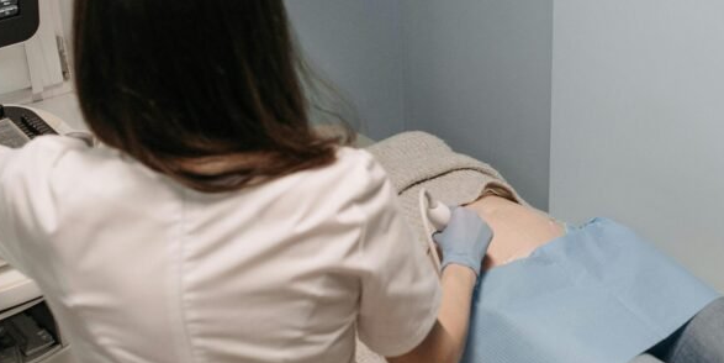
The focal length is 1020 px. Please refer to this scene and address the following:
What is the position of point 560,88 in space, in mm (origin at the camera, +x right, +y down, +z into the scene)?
(388, -183, 2023)

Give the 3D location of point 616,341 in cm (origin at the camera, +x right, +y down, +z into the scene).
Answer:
(34, 22, 142)

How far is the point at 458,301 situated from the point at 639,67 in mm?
804

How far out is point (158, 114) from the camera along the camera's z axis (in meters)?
0.92

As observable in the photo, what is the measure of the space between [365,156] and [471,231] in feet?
1.58

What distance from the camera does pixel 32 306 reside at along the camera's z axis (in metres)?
1.48

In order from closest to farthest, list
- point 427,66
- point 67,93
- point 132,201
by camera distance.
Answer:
point 132,201 → point 67,93 → point 427,66

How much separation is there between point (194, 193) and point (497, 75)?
4.55 feet

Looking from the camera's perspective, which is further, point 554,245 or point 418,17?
point 418,17

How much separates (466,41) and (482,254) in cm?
94

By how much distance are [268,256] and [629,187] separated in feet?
3.92

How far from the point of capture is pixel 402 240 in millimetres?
983

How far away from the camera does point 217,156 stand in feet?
3.03

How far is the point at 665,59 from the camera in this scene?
70.7 inches

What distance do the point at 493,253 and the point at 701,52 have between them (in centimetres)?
50

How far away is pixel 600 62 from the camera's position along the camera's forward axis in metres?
1.92

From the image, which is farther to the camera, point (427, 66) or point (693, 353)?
point (427, 66)

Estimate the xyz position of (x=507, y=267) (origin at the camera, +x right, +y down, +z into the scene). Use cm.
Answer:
(21, 13, 154)

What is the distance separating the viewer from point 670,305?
1.49 meters

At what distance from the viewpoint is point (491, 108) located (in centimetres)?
226

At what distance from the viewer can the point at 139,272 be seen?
913mm

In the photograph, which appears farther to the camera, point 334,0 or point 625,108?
point 334,0

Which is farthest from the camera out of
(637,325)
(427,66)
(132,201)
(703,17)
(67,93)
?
(427,66)
